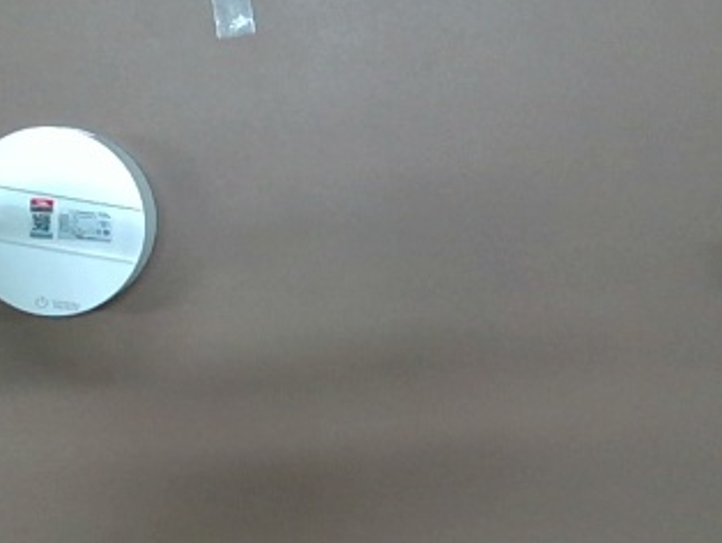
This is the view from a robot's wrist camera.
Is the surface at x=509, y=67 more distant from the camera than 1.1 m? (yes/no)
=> No
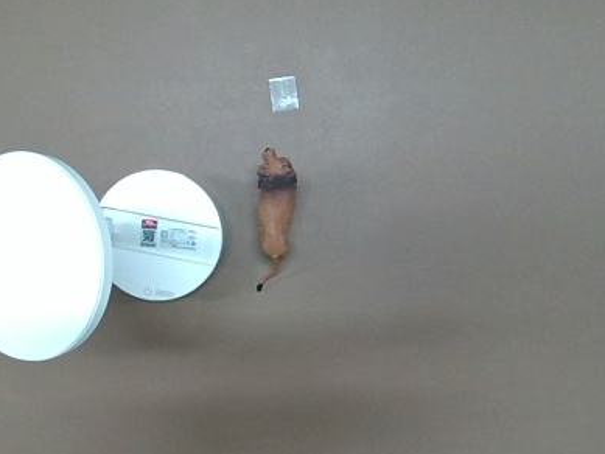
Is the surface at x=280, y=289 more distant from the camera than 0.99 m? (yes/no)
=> No
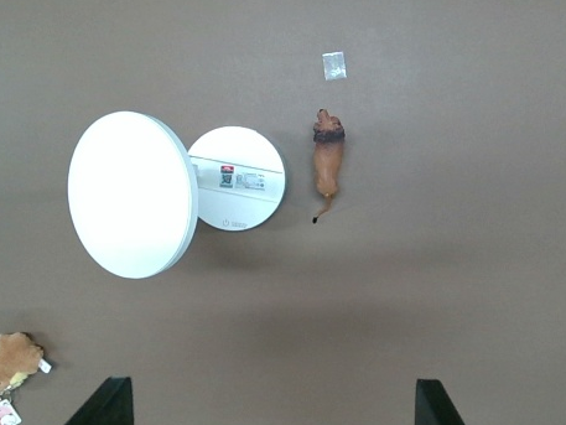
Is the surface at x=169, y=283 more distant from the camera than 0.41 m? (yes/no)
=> Yes
